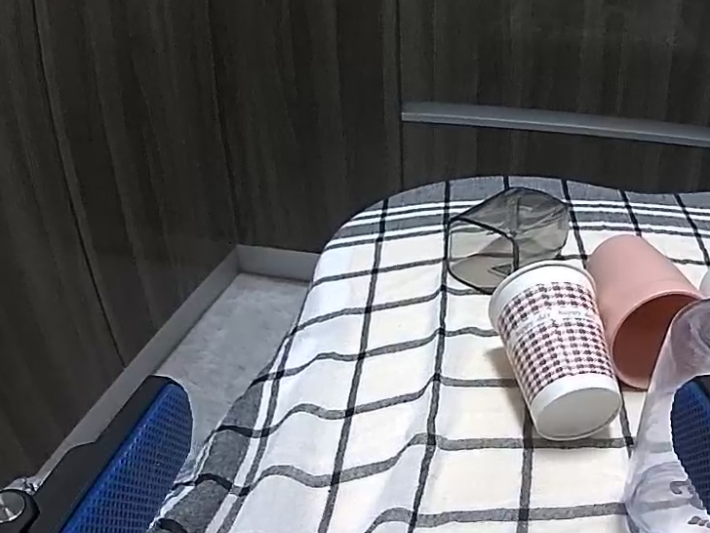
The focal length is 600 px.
Q: Please work out how wide the patterned paper cup is.
[A] 2.9 centimeters
[B] 4.1 centimeters
[C] 5.8 centimeters
A: C
Q: Taking depth into account, what's the distance between the checked cloth at [419, 526] and the patterned paper cup at [556, 347]?
[A] 6.0 centimeters
[B] 12.4 centimeters
A: B
Q: Which lies at the greater depth: the checked cloth or the patterned paper cup?
[A] the checked cloth
[B] the patterned paper cup
A: B
